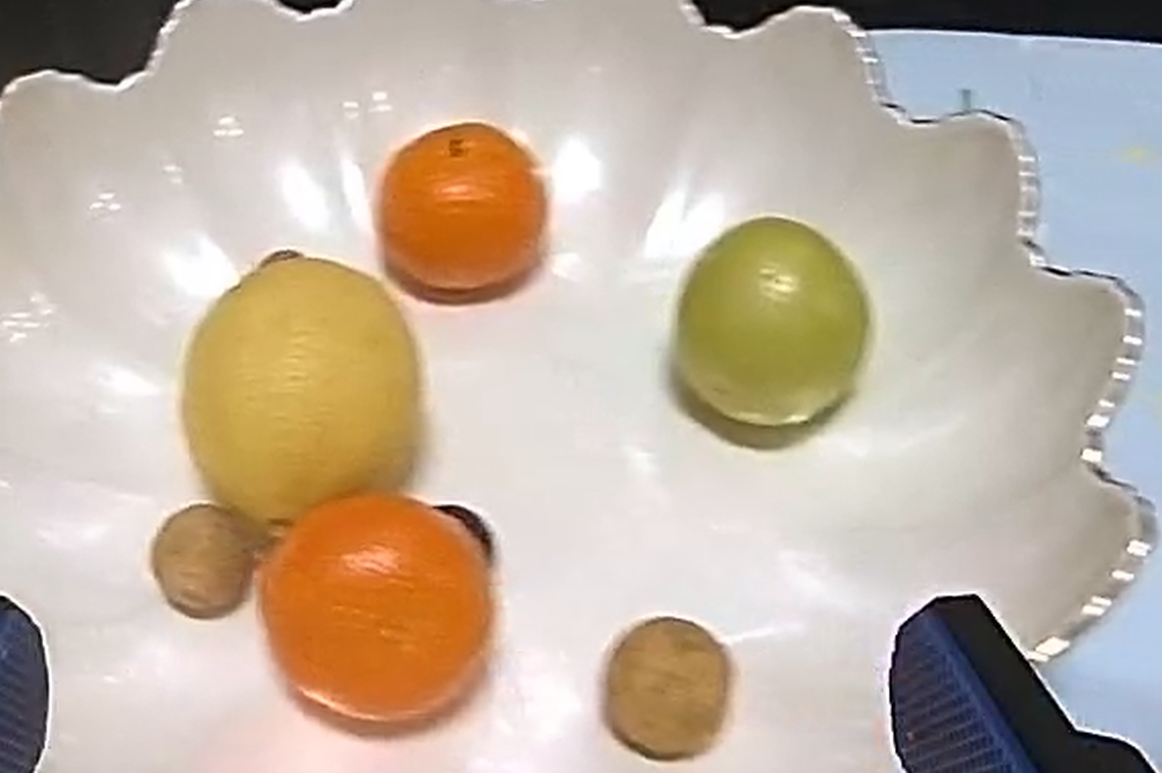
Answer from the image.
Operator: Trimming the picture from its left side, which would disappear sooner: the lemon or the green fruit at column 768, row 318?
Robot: the lemon
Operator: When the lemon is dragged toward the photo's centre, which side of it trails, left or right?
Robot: left
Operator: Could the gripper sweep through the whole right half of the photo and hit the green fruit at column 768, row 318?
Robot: yes
